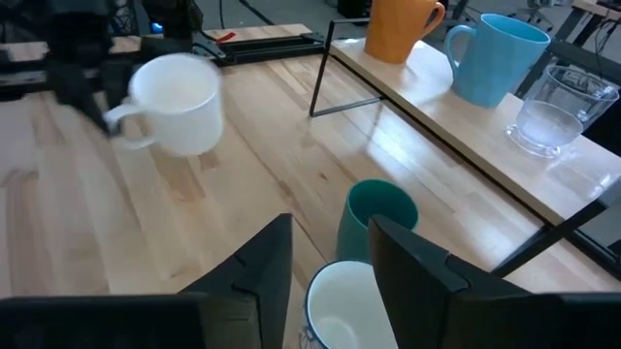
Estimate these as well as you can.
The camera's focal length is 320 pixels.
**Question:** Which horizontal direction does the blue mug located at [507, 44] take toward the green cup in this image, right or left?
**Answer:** left

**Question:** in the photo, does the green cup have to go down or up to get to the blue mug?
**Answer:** up

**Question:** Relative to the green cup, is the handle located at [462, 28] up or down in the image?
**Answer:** up

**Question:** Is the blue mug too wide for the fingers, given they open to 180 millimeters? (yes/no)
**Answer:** no

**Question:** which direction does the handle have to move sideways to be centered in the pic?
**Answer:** left

